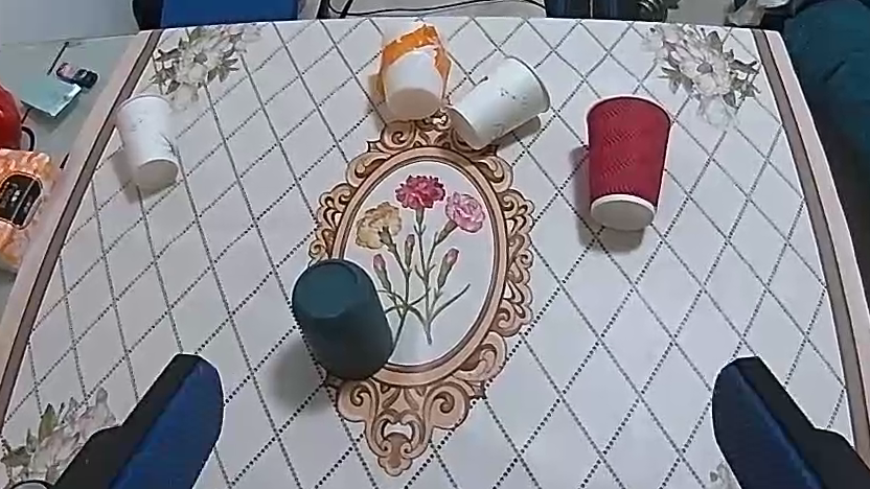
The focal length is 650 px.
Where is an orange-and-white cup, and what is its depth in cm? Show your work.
Position in the image: (414, 65)
Endpoints: (414, 21), (414, 119)
Size in pixels = 119 − 21 = 98 px
Real size ≈ 10.9 cm
Depth = focal length × real size ÷ size in pixels = 650 × 10.9 ÷ 98 = 72.3 cm
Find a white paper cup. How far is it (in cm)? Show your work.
Position in the image: (512, 93)
Endpoints: (454, 132), (537, 76)
Size in pixels = √((537 − 454)² + (132 − 76)²) = 100 px
Real size ≈ 10.2 cm
Depth = focal length × real size ÷ size in pixels = 650 × 10.2 ÷ 100 = 66.3 cm
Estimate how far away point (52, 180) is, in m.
0.643
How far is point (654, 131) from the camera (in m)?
0.595
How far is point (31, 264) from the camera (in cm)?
60.0
